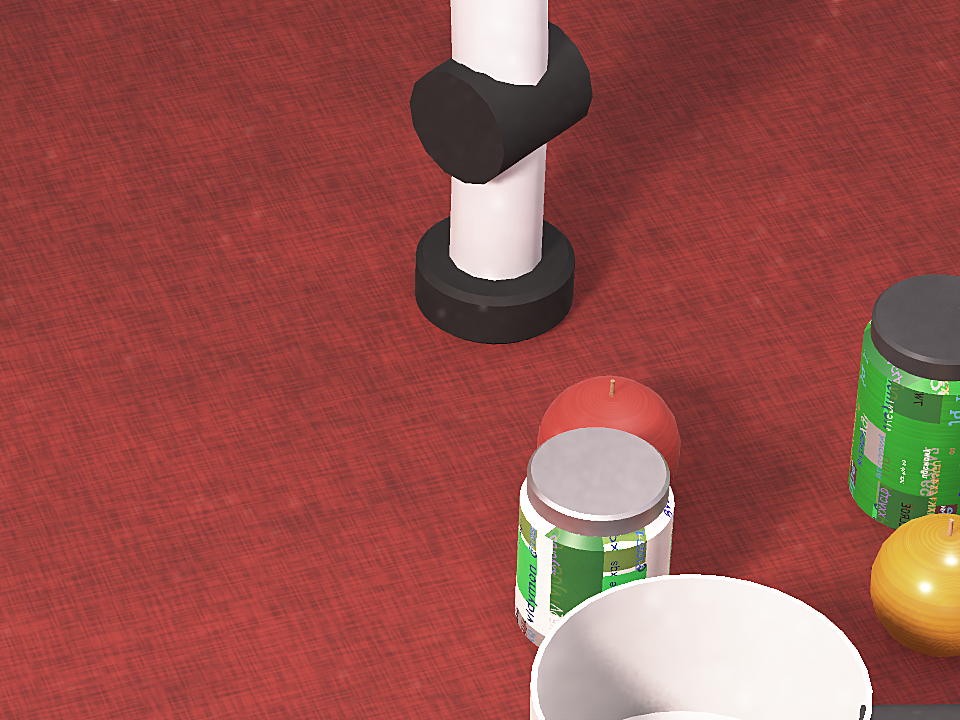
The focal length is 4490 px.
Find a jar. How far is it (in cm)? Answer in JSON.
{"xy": [589, 522], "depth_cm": 231.3}
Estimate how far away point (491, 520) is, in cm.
246.5
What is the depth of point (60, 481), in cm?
248.1
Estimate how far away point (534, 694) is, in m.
2.220
